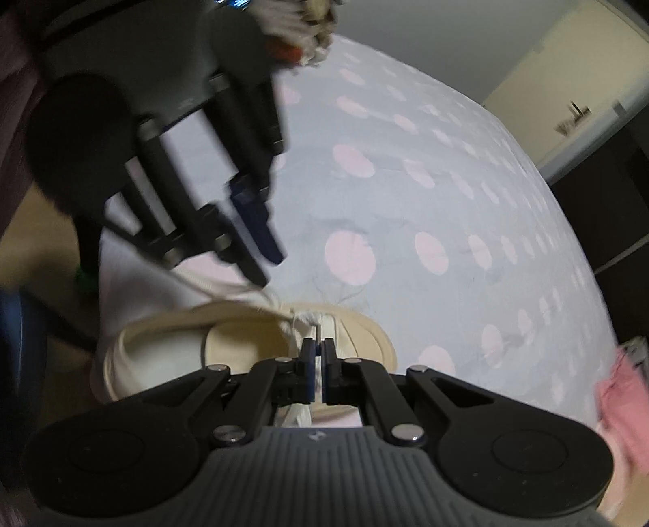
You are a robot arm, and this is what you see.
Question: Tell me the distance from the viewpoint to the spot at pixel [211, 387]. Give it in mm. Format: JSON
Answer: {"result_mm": 78}

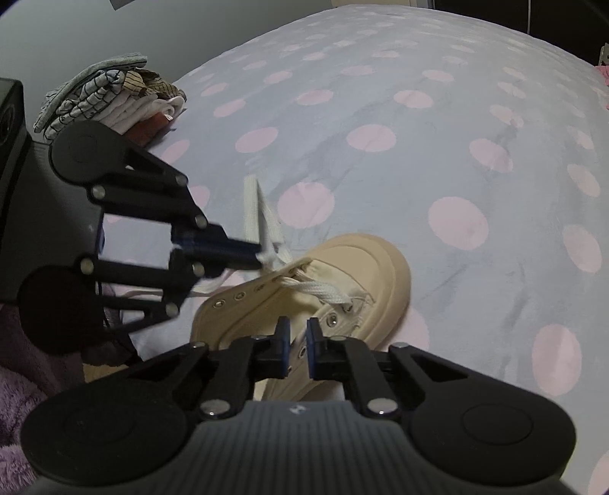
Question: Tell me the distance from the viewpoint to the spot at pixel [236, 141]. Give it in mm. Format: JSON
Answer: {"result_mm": 456}

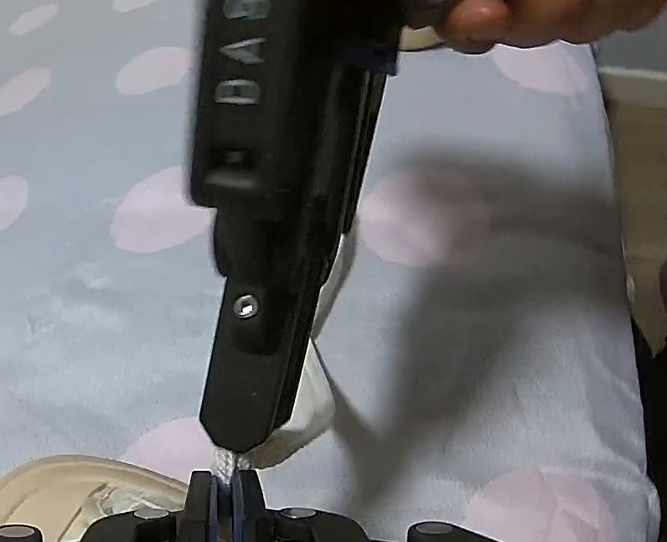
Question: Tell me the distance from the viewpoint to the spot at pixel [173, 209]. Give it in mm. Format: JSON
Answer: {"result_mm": 363}

